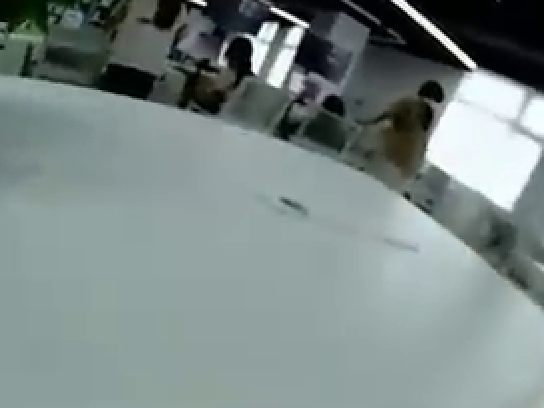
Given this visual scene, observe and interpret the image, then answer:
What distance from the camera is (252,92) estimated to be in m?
2.617

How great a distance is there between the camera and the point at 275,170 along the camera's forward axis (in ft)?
2.424

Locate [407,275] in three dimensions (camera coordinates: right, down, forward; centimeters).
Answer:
(17.0, 8.3, 50.6)

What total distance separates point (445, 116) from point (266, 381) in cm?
563.1

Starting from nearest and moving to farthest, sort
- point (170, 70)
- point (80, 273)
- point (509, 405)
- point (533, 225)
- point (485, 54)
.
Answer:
point (80, 273) → point (509, 405) → point (170, 70) → point (533, 225) → point (485, 54)

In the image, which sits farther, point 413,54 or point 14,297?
point 413,54

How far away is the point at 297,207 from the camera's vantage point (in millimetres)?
556

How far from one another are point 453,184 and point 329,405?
4.713m

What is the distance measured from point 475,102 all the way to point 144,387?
563.8cm

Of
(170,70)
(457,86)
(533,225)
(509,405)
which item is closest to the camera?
(509,405)

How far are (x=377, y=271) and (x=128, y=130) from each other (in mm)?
402

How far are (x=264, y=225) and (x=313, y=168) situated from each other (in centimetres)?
54.2

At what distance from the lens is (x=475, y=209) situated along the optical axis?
452.5 cm

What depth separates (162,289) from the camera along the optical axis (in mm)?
246

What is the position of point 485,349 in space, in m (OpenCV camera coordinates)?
(0.239, 0.145, 0.403)

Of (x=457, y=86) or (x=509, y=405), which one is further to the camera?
(x=457, y=86)

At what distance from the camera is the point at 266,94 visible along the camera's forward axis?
2676 mm

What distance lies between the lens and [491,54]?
454.9 cm

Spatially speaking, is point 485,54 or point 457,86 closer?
point 485,54

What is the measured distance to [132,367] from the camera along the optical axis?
0.174 m

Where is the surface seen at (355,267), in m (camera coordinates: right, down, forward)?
(0.089, 0.065, 0.439)

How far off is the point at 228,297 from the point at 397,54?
642.2cm

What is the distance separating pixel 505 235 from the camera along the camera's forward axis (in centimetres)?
419.2
